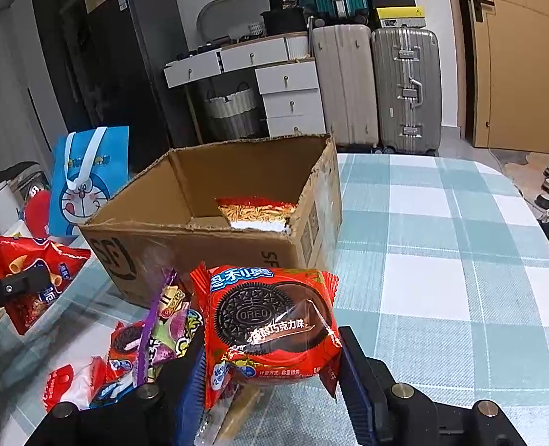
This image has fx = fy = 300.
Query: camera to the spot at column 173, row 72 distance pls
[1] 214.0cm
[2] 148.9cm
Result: [1] 214.0cm
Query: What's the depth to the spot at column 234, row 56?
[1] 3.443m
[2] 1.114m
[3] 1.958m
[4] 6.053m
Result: [3] 1.958m
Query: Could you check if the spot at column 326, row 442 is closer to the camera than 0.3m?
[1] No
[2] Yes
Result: [2] Yes
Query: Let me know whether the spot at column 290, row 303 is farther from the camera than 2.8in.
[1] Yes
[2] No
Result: [1] Yes
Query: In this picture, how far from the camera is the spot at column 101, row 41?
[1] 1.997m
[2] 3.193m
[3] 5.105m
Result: [1] 1.997m
